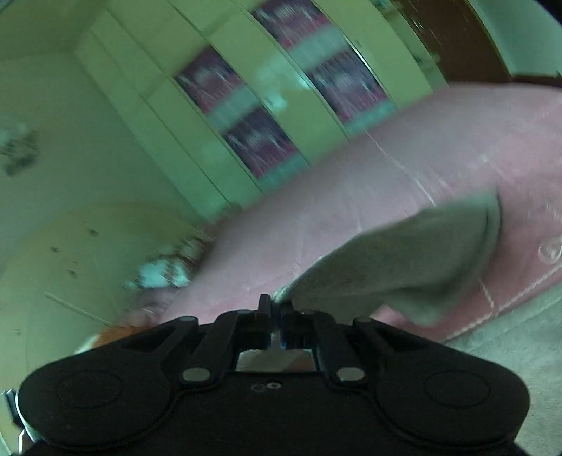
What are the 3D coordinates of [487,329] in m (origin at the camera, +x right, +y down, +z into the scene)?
(0.240, 0.096, 0.228)

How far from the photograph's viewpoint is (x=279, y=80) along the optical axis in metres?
1.729

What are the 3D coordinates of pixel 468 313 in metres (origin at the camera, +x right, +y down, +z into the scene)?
(0.232, 0.081, 0.261)

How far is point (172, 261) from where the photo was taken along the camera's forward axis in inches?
45.90

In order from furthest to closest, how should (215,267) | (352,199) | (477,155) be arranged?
1. (215,267)
2. (352,199)
3. (477,155)

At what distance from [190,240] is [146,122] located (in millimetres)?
1514

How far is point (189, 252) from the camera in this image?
121.1cm

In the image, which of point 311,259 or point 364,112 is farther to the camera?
point 364,112

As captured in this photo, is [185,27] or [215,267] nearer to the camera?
[215,267]

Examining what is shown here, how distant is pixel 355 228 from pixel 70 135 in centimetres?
199.3

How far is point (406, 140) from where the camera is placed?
83.8 centimetres

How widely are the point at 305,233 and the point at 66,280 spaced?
1.186 m

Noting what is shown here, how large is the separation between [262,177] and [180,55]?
1.263 m

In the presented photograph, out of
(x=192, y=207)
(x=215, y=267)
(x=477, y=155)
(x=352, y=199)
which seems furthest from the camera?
(x=192, y=207)

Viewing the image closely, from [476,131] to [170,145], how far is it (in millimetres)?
2236

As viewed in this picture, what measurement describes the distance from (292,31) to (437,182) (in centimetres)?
171.0

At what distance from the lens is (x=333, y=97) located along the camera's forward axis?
1719 mm

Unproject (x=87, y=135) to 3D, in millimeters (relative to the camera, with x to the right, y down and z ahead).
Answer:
(-1401, -820, 1580)

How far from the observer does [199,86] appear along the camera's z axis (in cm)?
184.9

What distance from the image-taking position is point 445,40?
1507 mm

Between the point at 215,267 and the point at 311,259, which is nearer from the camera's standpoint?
the point at 311,259

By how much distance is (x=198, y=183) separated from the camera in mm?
2299

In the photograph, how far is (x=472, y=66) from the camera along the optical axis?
154.2 cm
